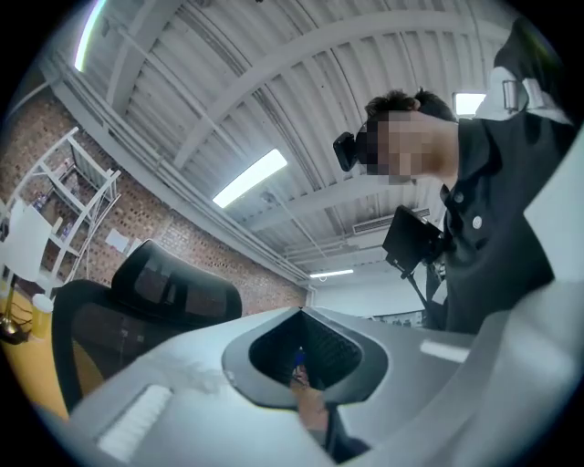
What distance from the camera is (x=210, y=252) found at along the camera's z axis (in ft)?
7.425

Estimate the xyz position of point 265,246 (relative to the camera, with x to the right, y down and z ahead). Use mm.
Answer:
(-656, 224, 2903)

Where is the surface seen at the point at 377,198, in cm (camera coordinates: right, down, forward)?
(132.0, -61.6, 199.8)

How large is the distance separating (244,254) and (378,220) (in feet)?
8.877

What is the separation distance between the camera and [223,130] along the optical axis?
55.13 inches

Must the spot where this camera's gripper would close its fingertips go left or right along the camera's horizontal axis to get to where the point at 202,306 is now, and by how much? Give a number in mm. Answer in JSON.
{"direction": "left", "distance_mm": 251}

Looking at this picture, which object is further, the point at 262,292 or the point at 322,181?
the point at 262,292

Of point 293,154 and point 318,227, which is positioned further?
point 318,227

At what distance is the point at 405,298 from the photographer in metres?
2.806

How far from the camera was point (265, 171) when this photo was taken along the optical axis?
1.270m

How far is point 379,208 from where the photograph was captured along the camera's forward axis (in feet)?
7.068

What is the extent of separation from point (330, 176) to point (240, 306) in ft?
6.375

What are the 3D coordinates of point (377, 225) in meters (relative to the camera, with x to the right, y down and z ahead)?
(1.409, -0.184, 2.173)

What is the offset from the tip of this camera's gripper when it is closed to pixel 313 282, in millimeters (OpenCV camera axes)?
(544, 1382, 4036)

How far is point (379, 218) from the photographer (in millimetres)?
2126

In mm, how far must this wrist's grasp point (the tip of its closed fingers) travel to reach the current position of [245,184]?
1561

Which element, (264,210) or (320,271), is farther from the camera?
(320,271)

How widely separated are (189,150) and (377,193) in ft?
9.036

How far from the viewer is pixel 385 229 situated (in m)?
2.139

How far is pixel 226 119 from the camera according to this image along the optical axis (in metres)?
1.290

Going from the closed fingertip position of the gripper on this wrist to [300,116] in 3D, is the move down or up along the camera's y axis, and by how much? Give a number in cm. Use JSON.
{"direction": "up", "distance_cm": 139.8}

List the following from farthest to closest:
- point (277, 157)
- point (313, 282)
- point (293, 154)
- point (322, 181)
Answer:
point (313, 282) → point (322, 181) → point (293, 154) → point (277, 157)

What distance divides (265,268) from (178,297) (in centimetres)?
323.2

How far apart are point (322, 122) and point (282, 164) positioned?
75.1 cm

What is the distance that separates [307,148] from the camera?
1.558 meters

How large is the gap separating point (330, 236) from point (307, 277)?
1.725m

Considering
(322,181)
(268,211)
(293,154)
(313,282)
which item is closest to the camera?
(293,154)
